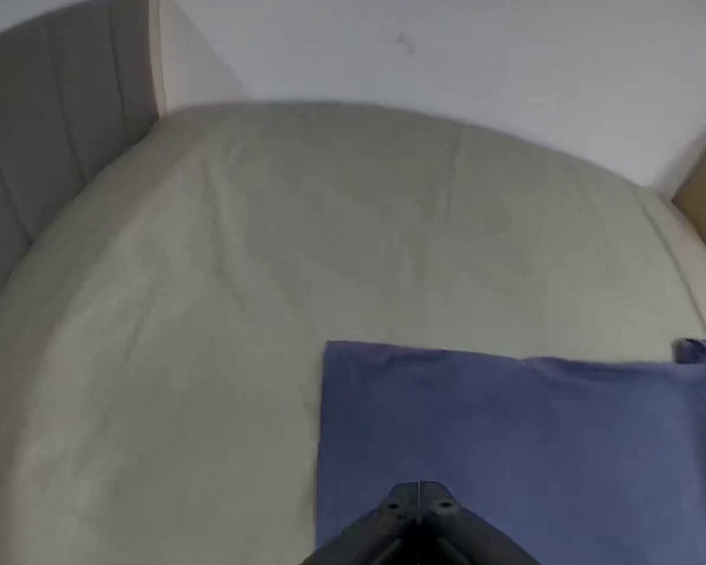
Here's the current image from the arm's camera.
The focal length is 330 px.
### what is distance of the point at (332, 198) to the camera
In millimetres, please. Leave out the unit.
434

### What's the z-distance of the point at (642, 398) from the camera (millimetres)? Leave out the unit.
250

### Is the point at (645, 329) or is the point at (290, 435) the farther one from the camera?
point at (645, 329)

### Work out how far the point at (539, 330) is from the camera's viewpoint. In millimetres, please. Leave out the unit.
304

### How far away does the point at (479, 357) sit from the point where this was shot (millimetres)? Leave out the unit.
277

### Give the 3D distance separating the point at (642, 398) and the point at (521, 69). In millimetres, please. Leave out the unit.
733

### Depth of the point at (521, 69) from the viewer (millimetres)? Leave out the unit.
622

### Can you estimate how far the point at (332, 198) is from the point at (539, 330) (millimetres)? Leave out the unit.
298

